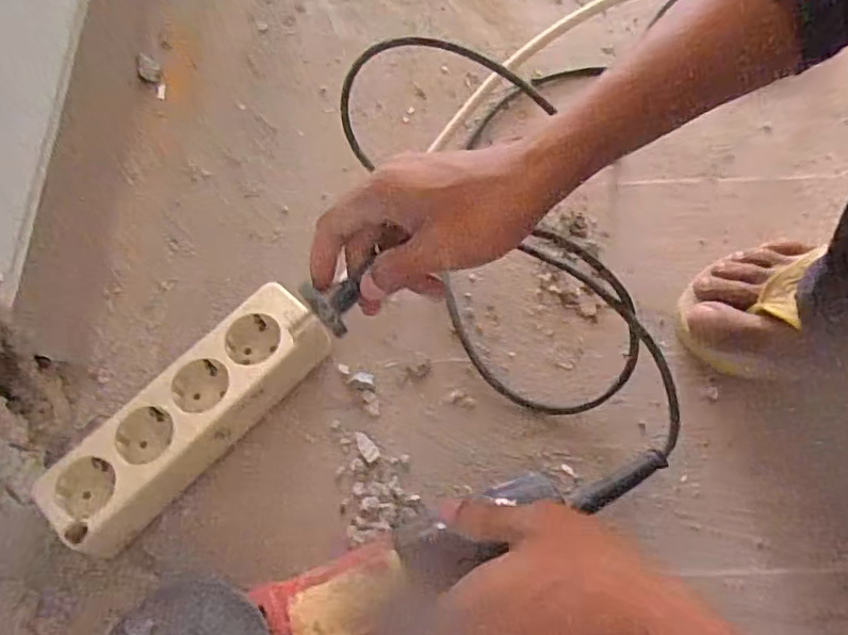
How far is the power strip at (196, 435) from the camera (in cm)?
43.1
